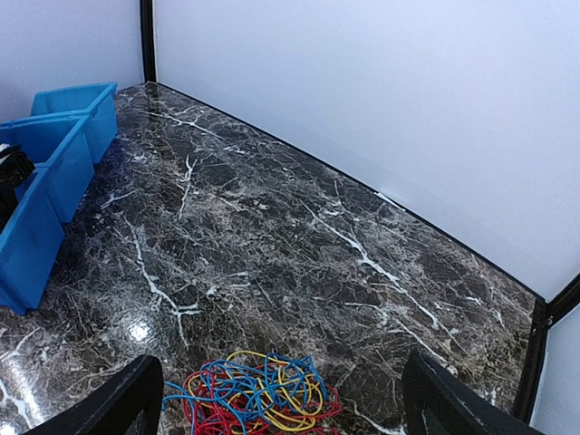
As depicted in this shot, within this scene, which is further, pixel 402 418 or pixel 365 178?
pixel 365 178

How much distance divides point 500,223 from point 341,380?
1.186 feet

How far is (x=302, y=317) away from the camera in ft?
1.113

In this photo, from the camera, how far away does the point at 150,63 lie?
835mm

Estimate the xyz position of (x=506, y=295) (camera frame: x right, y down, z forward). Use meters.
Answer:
(0.346, 0.119, 0.383)

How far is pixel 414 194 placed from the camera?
0.510m

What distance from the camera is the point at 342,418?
0.257 meters

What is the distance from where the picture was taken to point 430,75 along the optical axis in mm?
393

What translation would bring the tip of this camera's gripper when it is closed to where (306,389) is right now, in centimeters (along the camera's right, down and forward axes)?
(2.3, 10.9, 17.0)

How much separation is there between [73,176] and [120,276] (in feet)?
0.613

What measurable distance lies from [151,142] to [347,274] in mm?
447

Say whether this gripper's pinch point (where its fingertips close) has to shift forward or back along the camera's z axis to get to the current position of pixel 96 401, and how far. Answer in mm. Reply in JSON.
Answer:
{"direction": "back", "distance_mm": 34}

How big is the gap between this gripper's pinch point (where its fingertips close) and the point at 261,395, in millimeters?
198

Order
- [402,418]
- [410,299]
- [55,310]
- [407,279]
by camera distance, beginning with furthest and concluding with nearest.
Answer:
[407,279], [410,299], [55,310], [402,418]

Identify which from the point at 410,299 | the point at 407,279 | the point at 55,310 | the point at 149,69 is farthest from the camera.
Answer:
the point at 149,69

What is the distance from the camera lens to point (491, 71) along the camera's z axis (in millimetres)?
328

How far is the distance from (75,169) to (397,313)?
500 mm

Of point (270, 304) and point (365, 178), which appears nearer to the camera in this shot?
point (270, 304)

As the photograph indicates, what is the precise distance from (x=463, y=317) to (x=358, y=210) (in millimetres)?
231

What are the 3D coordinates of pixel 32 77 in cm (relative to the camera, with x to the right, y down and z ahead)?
(-65.6, -37.1, 57.6)

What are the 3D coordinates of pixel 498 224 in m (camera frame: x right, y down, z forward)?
(0.356, 0.010, 0.424)

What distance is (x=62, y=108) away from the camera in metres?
0.532

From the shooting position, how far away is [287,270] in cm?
38.6

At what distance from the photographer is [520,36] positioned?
0.275 m

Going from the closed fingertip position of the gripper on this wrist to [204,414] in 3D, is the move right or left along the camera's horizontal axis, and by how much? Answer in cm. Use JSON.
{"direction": "left", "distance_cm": 7.1}

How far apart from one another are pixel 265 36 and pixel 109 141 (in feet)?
1.222

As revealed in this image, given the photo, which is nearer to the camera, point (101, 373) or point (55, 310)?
point (101, 373)
